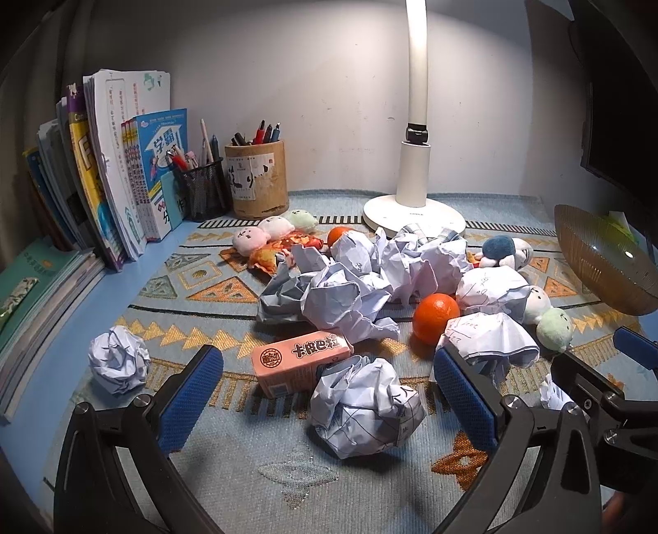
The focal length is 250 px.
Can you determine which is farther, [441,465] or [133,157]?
[133,157]

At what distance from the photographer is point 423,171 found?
1.111 ft

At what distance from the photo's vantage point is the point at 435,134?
0.367 metres

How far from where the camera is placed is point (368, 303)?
0.176 m

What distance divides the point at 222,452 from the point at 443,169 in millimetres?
504

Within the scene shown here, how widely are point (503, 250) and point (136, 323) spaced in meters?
0.378

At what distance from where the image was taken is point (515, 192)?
40.2 cm

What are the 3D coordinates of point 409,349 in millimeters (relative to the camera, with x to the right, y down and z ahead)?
(65, 59, 181)

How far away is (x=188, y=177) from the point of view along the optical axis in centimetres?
36.3

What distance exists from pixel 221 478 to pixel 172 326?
14.9 centimetres

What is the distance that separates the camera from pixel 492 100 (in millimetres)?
306

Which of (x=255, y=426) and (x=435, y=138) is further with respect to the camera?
(x=435, y=138)

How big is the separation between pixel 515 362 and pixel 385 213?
279mm

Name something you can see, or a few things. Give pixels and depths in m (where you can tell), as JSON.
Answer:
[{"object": "bamboo pen holder", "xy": [259, 181], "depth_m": 0.351}, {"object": "lone paper ball", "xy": [118, 360], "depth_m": 0.131}, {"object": "crumpled paper ball", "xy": [366, 407], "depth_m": 0.115}, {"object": "mesh pen cup", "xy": [204, 189]}, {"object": "pink snack box", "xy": [302, 362], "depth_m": 0.133}]

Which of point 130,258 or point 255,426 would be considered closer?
point 255,426

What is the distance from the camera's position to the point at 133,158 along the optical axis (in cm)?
26.6

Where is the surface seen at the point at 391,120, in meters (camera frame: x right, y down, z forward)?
(0.113, -0.261, 0.363)

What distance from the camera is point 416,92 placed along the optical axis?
0.274 meters
